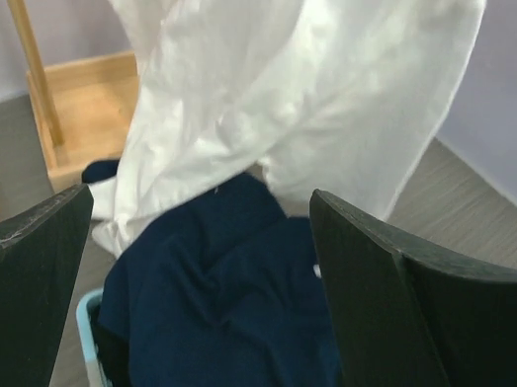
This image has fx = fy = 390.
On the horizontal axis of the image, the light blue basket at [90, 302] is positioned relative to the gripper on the left.
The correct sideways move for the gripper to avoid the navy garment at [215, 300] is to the left.
